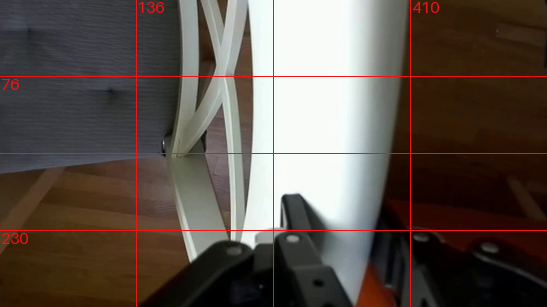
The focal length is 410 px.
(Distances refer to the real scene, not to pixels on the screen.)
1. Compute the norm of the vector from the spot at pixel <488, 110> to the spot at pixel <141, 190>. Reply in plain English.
About 100.1cm, straight-line.
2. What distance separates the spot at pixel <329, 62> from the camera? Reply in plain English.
About 12.6cm from the camera.
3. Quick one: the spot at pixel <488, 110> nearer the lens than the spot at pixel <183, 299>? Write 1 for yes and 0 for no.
0
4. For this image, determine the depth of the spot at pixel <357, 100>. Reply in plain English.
Its depth is about 12.5cm.
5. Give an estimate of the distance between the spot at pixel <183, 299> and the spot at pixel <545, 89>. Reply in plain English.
Straight line: 131.8cm.
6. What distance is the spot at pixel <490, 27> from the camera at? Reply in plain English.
104.7cm, roughly.
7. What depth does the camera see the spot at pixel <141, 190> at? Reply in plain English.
Roughly 114.7cm from the viewpoint.
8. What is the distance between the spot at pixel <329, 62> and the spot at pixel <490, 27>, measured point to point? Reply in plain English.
About 109.7cm, straight-line.
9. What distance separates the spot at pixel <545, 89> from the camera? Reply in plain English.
Roughly 114.7cm.
